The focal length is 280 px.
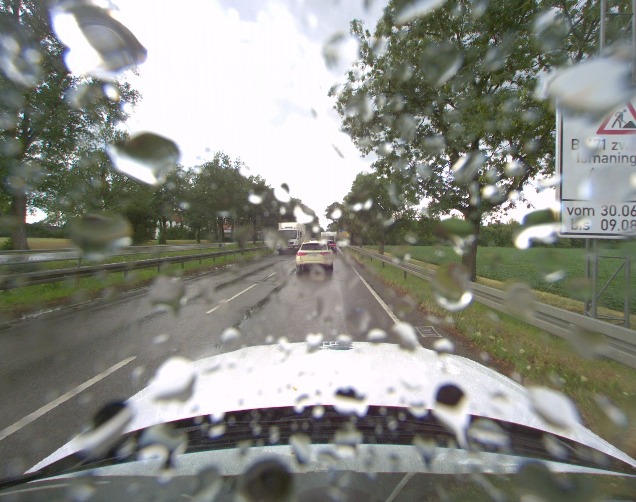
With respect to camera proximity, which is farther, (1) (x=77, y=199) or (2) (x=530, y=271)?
(1) (x=77, y=199)

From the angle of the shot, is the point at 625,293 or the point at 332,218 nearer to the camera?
the point at 625,293

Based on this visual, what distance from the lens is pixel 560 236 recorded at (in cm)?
463

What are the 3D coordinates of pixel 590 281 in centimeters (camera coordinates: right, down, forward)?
(1876, 204, 1854)

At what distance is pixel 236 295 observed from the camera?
25.6 ft

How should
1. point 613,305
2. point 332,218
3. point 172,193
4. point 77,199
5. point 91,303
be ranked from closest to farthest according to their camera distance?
point 91,303, point 613,305, point 77,199, point 172,193, point 332,218

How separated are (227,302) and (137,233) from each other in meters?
36.4

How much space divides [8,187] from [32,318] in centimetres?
2485

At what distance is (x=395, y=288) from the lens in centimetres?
801

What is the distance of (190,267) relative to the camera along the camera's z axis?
580 inches

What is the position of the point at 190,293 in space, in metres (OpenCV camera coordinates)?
(-3.62, 1.20, 8.05)

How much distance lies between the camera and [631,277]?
18816 mm

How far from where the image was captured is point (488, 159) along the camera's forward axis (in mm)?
6715

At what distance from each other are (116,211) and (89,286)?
31.8 m

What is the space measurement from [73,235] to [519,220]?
316 ft

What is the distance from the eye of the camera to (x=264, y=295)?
7.54 metres

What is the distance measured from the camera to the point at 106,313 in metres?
6.02

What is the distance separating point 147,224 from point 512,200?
41.1m

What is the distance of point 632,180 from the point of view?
429 cm

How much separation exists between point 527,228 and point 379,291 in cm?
411

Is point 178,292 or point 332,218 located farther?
point 332,218

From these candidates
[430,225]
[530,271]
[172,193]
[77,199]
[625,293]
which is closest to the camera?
[625,293]

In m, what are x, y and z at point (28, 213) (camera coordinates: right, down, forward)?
(-24.42, -3.18, 23.98)
